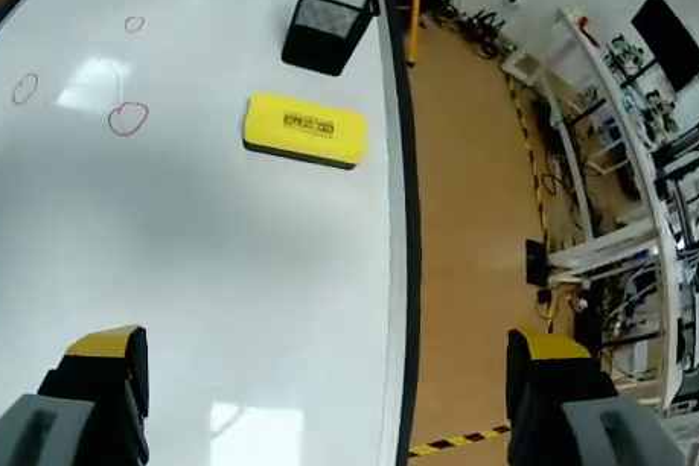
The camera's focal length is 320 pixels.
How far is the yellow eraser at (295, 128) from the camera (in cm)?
28.1
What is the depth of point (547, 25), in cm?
157.7
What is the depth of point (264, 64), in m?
0.32
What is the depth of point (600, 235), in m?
1.78
